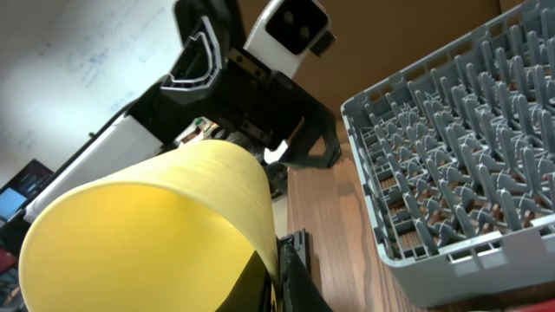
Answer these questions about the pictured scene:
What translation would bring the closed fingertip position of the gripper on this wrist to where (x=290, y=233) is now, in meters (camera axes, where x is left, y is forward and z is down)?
(-0.034, 0.539, 0.142)

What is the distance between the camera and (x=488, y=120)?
18.75 inches

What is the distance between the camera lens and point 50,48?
2562 millimetres

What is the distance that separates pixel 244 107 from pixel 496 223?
39.4 centimetres

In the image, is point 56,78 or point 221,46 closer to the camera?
point 221,46

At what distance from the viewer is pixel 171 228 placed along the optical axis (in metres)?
0.15

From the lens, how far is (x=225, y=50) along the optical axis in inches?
7.12

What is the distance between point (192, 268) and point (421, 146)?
21.20 inches

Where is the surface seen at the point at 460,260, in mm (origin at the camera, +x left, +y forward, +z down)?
(-220, 330, 125)

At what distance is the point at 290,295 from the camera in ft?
0.20

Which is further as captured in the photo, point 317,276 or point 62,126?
point 62,126

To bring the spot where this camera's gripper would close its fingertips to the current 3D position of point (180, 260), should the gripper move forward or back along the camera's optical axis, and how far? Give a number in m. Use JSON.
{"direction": "forward", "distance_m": 0.053}

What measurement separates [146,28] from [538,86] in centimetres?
272.9

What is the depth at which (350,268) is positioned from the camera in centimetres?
50.0

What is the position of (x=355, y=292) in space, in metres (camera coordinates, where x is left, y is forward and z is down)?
(-0.134, 0.463, 0.228)

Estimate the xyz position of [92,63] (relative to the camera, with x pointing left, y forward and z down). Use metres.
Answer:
(1.717, 2.620, -0.859)

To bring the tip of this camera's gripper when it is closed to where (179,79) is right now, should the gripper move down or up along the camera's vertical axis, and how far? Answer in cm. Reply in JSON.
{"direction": "up", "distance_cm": 9.2}

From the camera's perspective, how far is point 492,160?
456mm

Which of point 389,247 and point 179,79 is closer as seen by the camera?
point 179,79

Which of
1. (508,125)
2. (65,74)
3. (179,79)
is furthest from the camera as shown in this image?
(65,74)

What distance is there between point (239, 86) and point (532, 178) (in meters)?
0.42

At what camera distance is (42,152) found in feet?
10.10

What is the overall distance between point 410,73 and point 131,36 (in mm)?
2582

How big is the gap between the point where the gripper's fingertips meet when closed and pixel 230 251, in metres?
0.06

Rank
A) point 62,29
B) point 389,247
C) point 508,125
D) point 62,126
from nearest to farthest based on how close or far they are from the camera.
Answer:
point 389,247 < point 508,125 < point 62,29 < point 62,126

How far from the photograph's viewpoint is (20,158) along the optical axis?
3123 mm

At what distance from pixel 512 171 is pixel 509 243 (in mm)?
185
